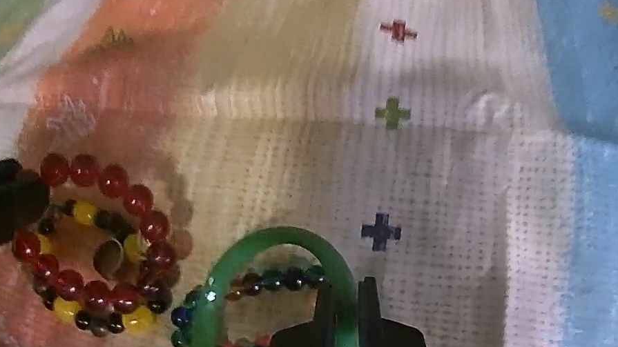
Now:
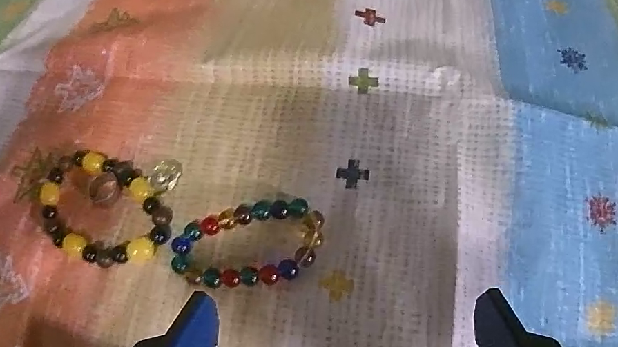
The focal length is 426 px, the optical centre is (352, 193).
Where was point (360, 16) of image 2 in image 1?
[386, 30]
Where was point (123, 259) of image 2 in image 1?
[119, 328]
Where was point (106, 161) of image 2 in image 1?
[98, 212]
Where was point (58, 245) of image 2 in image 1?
[49, 307]
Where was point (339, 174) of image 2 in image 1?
[364, 233]
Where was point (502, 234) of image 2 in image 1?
[557, 301]
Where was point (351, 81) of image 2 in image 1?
[378, 114]
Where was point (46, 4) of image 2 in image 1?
[40, 25]
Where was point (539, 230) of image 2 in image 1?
[599, 295]
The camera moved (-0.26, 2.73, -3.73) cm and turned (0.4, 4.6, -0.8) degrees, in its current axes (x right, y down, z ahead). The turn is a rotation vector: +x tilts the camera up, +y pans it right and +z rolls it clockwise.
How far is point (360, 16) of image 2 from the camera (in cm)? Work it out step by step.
Match in image 1: (386, 30)
Lens distortion: too large to triangulate
Depth by eye ≈ 25.6 cm
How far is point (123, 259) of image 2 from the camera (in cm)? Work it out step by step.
Match in image 1: (119, 328)
Lens distortion: too large to triangulate
Depth by eye ≈ 18.9 cm
